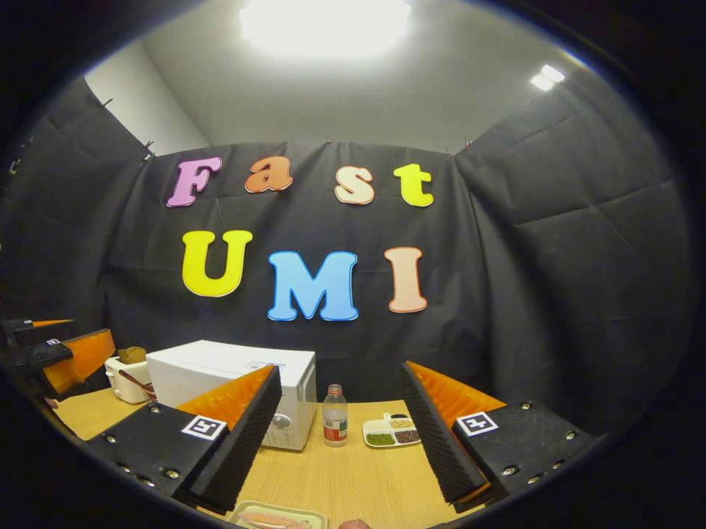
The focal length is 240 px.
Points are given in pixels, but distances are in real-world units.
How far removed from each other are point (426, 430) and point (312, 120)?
8.625 ft

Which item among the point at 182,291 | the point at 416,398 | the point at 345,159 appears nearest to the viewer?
the point at 416,398

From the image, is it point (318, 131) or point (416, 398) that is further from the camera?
point (318, 131)

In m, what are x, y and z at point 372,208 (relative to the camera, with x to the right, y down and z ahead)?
(0.086, -0.275, 0.986)

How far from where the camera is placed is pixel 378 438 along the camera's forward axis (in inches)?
18.38

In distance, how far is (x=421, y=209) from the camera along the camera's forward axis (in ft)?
3.274

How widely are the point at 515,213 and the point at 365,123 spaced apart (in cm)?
200.0

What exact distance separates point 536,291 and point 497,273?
0.183 m

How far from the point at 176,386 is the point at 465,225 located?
1.166 meters

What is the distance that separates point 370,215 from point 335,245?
0.210 m

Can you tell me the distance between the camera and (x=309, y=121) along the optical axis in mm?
1982

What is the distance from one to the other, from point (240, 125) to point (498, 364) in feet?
9.927

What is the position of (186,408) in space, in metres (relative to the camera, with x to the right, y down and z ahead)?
(-0.076, 0.076, 0.068)

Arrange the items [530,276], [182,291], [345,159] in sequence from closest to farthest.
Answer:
[530,276]
[182,291]
[345,159]

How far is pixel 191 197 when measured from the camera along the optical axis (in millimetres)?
884

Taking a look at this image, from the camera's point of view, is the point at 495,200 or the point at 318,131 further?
the point at 318,131

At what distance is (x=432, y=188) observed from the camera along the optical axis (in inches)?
40.42

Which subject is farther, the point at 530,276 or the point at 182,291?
the point at 182,291

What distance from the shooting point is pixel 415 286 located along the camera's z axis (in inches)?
36.18

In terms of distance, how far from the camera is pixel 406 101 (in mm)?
1687

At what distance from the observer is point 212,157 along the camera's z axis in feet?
3.105

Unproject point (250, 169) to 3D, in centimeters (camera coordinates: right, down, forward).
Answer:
(-48.3, -52.5, 96.7)

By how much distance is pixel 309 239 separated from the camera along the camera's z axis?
92.7 cm
